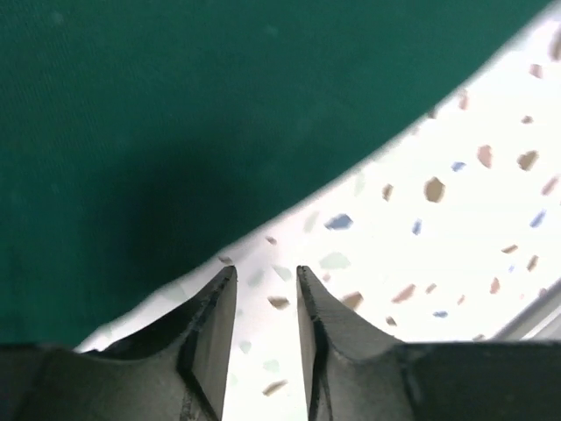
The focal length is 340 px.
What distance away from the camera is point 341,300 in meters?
0.210

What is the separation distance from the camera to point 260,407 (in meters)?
0.220

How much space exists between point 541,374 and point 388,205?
0.169m

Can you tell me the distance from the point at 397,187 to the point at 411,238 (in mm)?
39

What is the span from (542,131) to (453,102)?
8.3 cm

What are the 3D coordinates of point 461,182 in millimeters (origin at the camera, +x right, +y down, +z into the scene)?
(109, -19, 211)

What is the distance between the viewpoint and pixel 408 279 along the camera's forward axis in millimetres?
226

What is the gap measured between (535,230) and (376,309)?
0.144m

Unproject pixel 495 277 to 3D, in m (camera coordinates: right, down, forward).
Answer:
(0.162, 0.050, 0.262)

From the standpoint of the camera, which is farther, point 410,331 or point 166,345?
point 410,331

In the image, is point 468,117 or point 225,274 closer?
point 225,274

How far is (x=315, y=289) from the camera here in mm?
111

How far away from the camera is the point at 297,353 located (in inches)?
8.43

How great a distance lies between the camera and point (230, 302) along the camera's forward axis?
0.126 metres

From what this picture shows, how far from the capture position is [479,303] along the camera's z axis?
267mm

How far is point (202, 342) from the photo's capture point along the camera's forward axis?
80 mm

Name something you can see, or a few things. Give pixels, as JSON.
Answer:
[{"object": "green cloth", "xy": [175, 132]}]

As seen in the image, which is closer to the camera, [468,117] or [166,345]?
[166,345]
